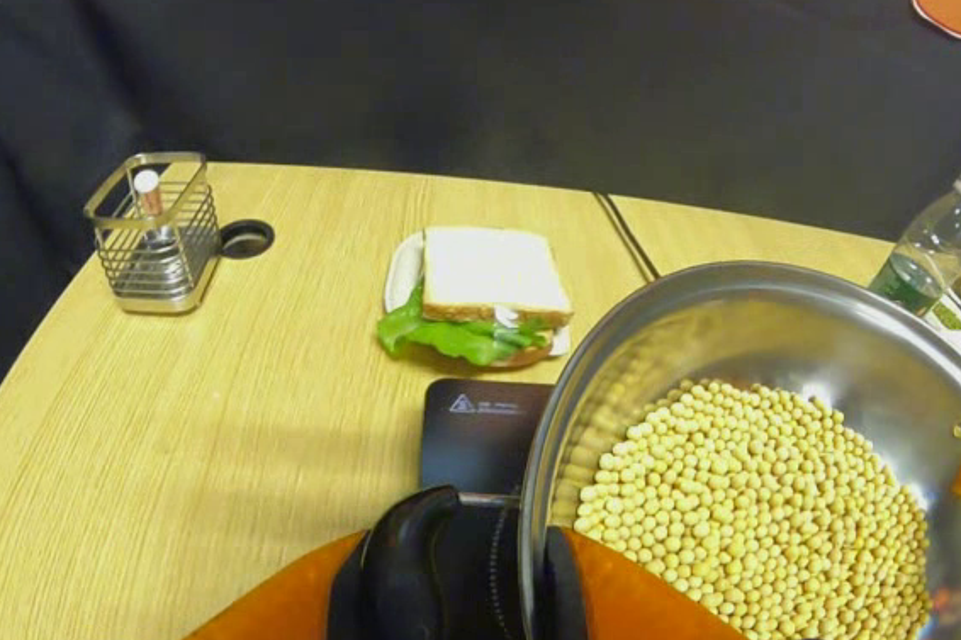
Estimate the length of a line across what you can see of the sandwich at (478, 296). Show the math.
Physical span ≈ 14.3 cm
Edges: (386, 288), (569, 305)
Apparent span = √((569 − 386)² + (305 − 288)²) = 184 px
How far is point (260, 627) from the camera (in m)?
0.085
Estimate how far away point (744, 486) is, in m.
0.196
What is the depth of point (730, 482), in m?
0.197
